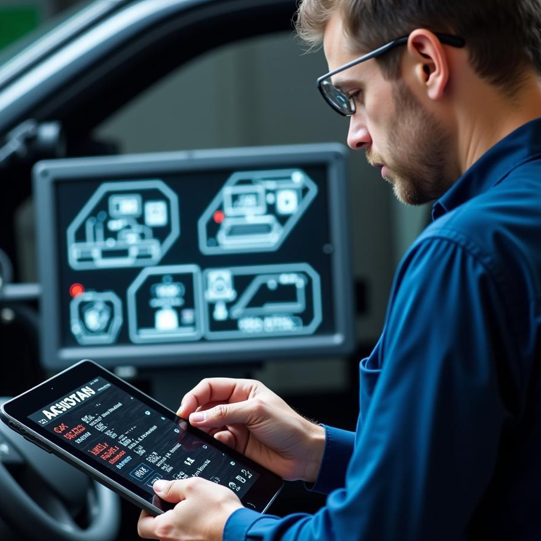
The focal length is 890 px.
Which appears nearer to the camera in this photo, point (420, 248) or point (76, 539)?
point (420, 248)

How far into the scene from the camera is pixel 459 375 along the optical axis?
693 millimetres

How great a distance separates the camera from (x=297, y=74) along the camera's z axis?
3.86 meters

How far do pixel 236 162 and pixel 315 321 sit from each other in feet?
1.20

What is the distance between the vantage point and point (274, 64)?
12.6 feet

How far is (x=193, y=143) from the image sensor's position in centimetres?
397

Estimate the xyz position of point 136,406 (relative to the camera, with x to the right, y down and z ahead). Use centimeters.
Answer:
(-16, 16, 105)

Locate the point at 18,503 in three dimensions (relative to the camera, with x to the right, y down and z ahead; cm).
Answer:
(-31, 28, 108)

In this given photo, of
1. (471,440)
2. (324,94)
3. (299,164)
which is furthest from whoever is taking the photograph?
(299,164)

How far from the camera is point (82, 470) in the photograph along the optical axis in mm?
894

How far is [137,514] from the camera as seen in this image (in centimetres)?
216

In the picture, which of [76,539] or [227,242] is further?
[227,242]

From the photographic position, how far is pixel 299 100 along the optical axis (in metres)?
3.87

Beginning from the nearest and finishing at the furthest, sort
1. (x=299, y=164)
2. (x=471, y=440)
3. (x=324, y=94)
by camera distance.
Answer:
(x=471, y=440) < (x=324, y=94) < (x=299, y=164)

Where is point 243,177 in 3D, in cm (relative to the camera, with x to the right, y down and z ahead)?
(-6, -19, 182)

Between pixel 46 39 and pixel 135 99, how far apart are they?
28cm

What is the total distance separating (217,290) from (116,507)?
23.4 inches

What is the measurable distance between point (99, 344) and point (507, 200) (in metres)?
1.24

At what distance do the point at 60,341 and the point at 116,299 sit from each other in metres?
0.14

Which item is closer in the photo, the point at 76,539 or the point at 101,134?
the point at 76,539

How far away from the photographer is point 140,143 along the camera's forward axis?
4.02m

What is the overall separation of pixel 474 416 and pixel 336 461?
0.40 metres

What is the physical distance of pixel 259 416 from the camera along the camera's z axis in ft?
3.44
